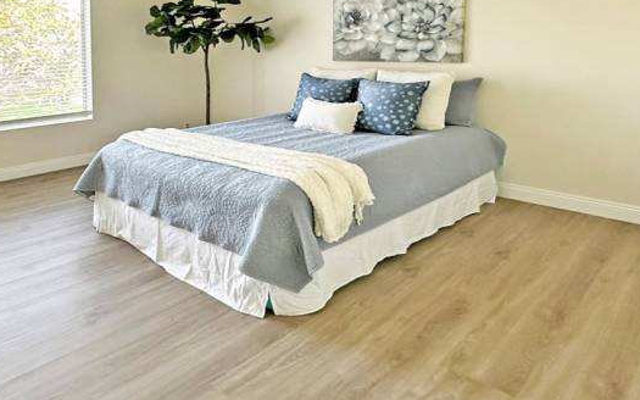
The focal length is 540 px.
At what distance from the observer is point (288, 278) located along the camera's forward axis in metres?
2.46

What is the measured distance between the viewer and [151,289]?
2.77 metres

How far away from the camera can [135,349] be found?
7.34 ft

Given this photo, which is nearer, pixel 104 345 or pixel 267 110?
pixel 104 345

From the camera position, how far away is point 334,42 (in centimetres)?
516

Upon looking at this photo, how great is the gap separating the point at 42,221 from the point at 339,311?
92.9 inches

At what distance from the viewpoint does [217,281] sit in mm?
2715

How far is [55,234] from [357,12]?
3205mm

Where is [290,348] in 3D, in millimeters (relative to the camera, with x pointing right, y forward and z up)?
(-126, 2299, -613)

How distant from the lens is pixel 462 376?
7.05 ft

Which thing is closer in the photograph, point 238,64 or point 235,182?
point 235,182

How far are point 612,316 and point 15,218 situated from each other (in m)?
3.71

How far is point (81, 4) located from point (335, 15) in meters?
2.50

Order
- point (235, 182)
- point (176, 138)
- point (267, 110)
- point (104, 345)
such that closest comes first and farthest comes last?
1. point (104, 345)
2. point (235, 182)
3. point (176, 138)
4. point (267, 110)

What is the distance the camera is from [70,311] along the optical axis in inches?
98.9

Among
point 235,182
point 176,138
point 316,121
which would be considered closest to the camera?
point 235,182

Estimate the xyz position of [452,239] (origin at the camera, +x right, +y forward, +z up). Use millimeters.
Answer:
(844, 3592, -249)

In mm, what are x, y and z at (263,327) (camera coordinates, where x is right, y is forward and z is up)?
(-255, 2457, -567)

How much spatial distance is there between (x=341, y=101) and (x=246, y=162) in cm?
162

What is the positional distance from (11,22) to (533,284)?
4.66 meters

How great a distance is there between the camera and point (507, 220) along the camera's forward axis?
400cm

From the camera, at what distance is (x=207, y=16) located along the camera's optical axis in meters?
5.38

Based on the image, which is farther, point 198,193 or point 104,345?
point 198,193
